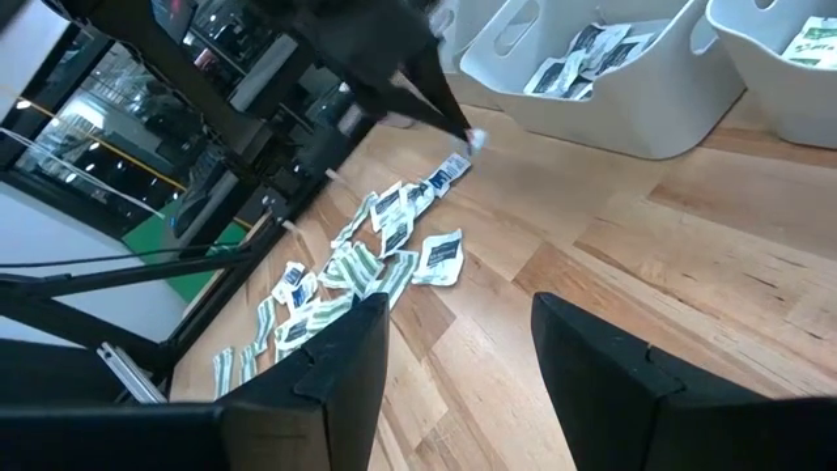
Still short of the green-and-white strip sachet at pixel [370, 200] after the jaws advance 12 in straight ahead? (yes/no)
yes
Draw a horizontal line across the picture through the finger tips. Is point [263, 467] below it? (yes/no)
yes
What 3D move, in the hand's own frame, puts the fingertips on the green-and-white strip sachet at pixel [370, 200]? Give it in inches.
3.1 in to the left, 3.5 in down, 16.2 in forward
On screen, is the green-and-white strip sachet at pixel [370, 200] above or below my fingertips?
above
